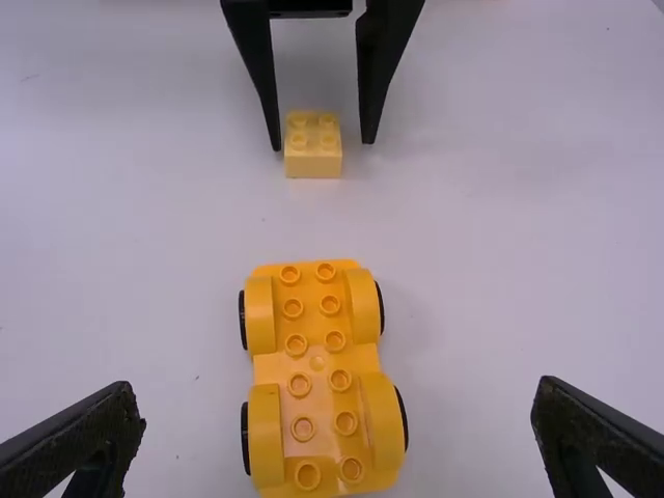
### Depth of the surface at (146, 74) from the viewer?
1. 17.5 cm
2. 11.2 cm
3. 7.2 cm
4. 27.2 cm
4. 27.2 cm

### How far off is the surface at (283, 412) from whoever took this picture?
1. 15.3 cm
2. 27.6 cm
1. 15.3 cm

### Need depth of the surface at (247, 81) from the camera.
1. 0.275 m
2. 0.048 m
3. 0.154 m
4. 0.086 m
1. 0.275 m

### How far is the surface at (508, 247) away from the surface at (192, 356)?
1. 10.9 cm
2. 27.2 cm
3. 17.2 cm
3. 17.2 cm

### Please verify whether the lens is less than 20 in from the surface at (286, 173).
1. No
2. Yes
2. Yes

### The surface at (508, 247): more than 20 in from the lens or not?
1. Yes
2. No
2. No

